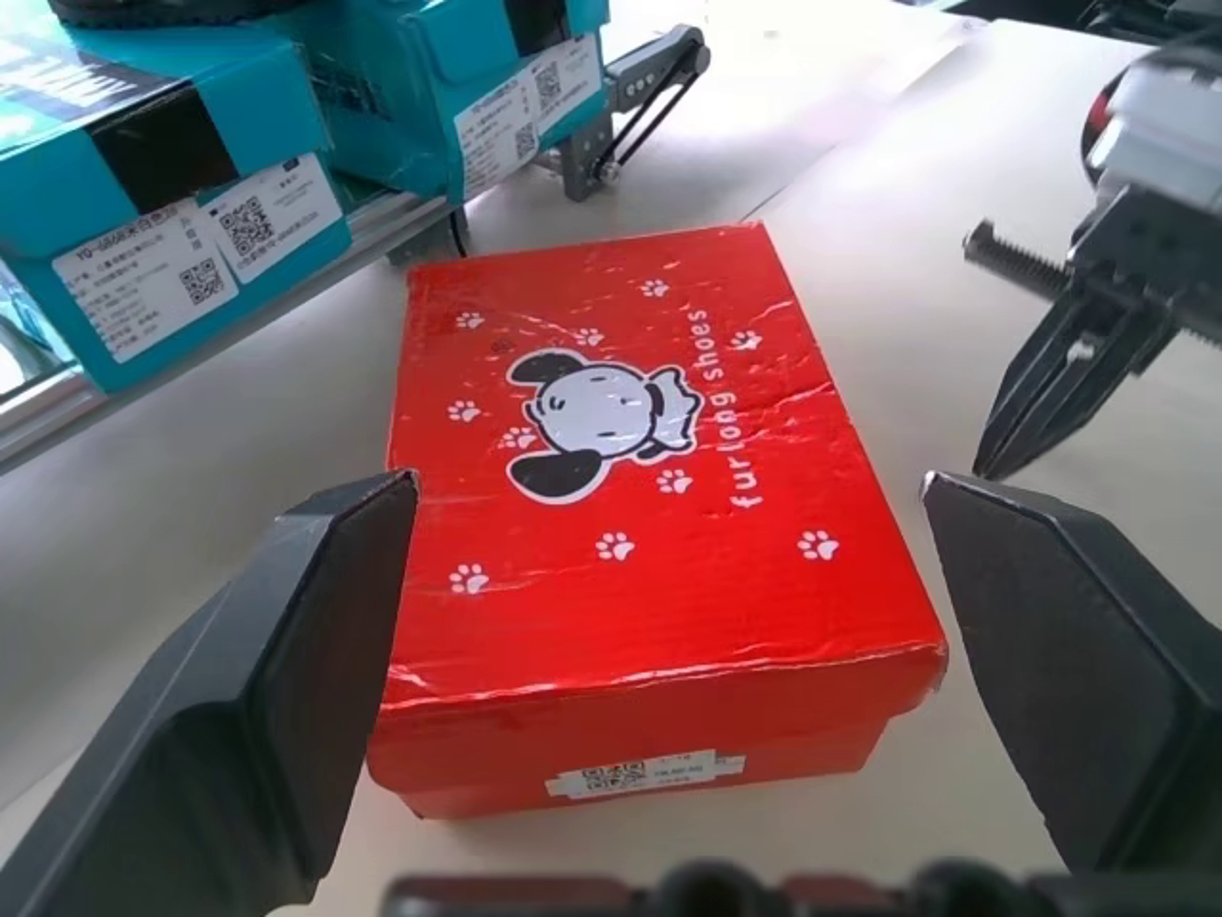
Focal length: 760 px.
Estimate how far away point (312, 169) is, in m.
0.320
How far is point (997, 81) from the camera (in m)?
0.570
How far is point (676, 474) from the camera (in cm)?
23.6
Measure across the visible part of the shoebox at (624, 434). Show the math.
Physical size ≈ 21.3 cm
Opposite edges: (601, 242), (667, 788)
Size in the image = √((667 − 601)² + (788 − 242)²) = 550 px
